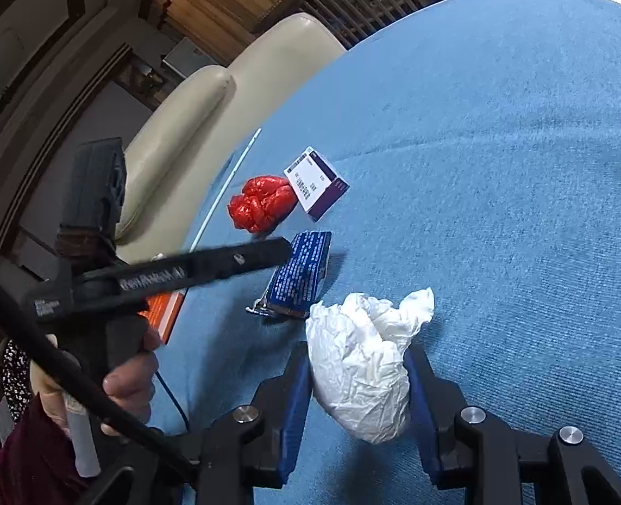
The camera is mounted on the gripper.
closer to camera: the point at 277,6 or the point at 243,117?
The point at 243,117, by the look of it.
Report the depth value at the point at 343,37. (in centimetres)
206.4 centimeters.
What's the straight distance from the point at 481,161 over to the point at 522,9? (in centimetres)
Just about 27.3 centimeters.
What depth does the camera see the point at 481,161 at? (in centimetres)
Around 19.6 centimeters.
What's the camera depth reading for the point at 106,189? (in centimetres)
Looks like 16.6 centimeters.
